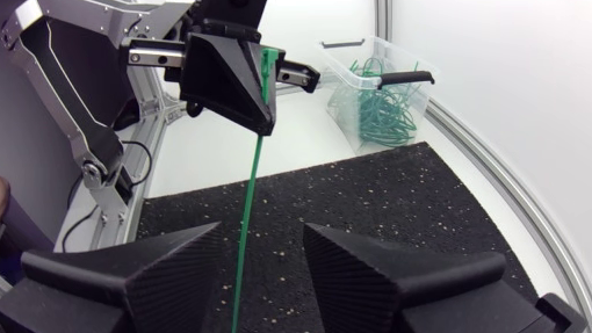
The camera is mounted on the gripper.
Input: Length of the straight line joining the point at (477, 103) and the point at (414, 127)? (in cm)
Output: It's about 17.5 centimeters.
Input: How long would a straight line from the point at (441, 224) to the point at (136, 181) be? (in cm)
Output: It comes to 55.1 centimeters.
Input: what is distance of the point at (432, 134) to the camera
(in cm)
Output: The depth is 56.4 centimeters.
